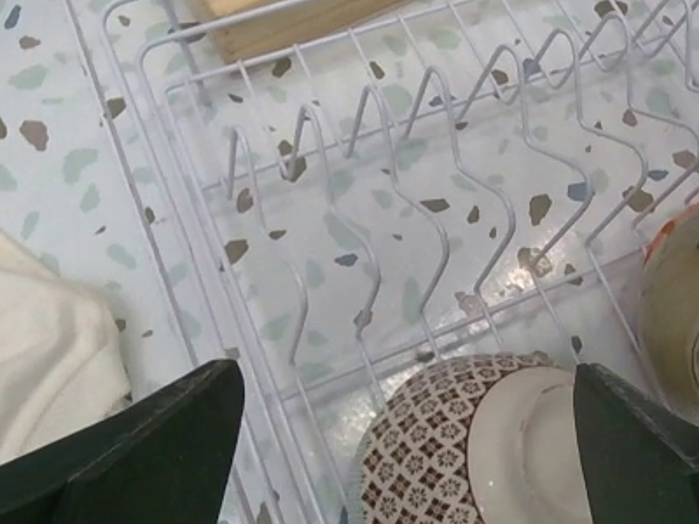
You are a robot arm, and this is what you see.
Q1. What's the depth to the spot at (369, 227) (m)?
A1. 0.355 m.

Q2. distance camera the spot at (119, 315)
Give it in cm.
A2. Approximately 34.4 cm.

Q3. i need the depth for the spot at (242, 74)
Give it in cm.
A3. 37.3 cm or so.

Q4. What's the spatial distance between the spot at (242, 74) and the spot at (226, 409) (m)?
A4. That's roughly 0.268 m.

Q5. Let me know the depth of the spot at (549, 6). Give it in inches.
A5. It's roughly 15.8 in from the lens.

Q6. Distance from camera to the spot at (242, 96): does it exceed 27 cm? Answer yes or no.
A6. yes

